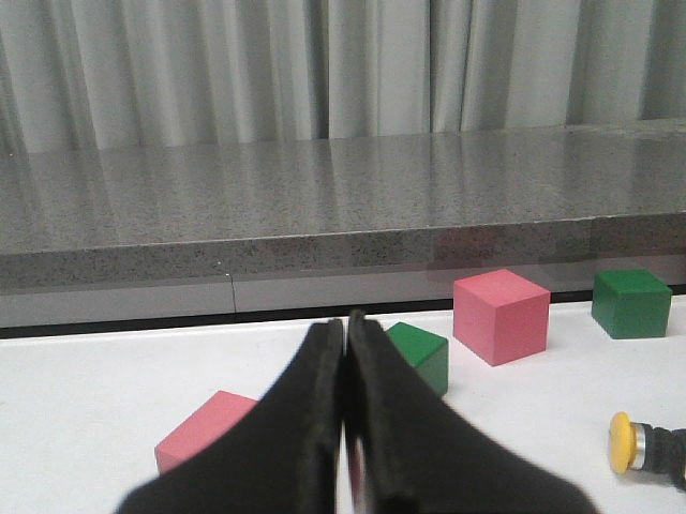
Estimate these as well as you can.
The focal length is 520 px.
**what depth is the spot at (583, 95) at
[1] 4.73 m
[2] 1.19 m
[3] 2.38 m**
[2]

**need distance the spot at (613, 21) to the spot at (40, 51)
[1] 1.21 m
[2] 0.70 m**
[1]

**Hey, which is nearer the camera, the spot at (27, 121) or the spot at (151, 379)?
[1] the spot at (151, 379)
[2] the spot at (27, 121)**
[1]

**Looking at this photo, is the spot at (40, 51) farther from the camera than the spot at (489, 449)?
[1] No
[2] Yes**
[2]

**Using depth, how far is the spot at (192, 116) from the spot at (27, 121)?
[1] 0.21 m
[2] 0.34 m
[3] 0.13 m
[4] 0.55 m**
[2]

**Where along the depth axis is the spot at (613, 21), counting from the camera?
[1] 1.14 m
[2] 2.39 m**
[1]

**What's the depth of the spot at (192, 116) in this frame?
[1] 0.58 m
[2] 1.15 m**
[2]

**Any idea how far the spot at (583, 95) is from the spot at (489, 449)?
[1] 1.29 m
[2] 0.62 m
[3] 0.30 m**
[1]

